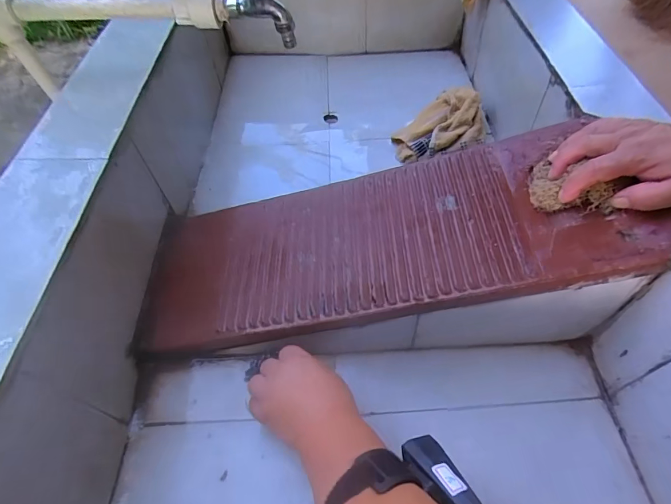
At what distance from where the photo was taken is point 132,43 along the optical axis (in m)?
0.550

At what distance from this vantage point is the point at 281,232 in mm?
476

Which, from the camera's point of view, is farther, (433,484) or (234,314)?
(234,314)

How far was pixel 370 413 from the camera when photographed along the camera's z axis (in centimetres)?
42.9

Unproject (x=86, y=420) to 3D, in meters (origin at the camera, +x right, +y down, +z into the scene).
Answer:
(-0.218, 0.148, 0.359)

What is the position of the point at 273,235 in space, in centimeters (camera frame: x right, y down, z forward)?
(-7.5, -2.1, 48.1)

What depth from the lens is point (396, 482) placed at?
247 mm

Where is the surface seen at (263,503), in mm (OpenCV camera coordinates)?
(-69, 245, 386)

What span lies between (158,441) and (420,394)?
0.284 meters

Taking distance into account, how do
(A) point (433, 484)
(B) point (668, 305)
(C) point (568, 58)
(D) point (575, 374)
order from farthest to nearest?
(C) point (568, 58) → (D) point (575, 374) → (B) point (668, 305) → (A) point (433, 484)

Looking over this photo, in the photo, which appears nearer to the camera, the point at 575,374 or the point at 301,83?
the point at 575,374

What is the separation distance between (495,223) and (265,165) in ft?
1.483

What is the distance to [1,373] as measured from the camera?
0.912ft

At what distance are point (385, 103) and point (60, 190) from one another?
58.5 cm

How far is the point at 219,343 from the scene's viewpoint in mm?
439

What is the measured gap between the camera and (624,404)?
38.4 centimetres

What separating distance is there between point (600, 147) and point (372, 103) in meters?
0.497

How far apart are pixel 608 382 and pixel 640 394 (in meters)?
0.051

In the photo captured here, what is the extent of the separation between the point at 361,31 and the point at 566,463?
2.747 feet

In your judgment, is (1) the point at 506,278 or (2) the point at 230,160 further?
(2) the point at 230,160

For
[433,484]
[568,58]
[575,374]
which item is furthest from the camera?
[568,58]

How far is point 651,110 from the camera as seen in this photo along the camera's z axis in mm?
1450

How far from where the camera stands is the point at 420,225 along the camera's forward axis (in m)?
0.416
